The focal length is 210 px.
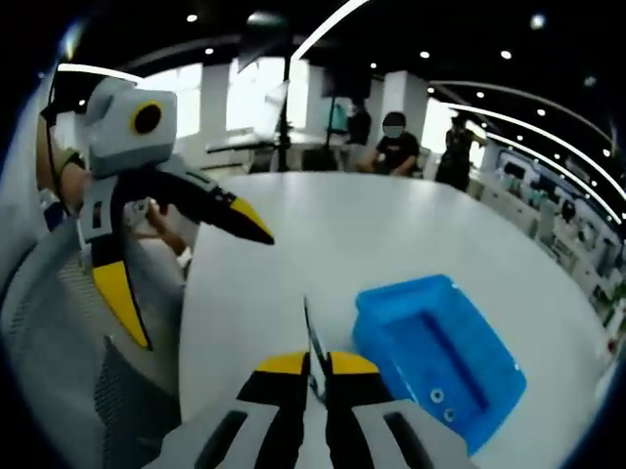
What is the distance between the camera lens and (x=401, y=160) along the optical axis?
5.687 ft

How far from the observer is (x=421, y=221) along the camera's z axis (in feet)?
1.511

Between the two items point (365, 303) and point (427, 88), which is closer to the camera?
point (365, 303)

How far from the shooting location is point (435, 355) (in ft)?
0.566

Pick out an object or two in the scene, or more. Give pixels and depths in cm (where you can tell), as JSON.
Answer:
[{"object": "container", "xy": [391, 317], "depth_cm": 20.6}, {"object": "tweezers", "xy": [308, 327]}]

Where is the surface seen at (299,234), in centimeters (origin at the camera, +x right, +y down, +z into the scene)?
(-2.7, -2.7, 35.5)

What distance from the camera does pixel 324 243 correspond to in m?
0.335

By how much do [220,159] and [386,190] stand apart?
4040 millimetres

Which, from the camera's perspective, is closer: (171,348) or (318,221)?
(171,348)

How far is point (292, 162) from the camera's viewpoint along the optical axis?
2640mm

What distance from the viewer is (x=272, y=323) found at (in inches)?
7.92

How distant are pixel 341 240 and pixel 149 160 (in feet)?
0.983

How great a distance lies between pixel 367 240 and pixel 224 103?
4.275m

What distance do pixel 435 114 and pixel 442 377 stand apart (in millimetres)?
5461

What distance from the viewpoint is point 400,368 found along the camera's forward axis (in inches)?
4.81

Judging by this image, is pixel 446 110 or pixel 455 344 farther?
pixel 446 110

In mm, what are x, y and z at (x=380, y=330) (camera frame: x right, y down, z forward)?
(51, 63, 148)

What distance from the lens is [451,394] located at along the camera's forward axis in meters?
0.132
